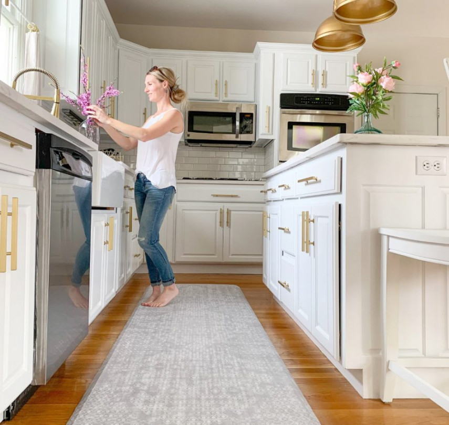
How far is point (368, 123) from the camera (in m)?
1.752
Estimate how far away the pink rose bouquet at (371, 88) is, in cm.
179.6
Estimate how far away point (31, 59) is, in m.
2.135
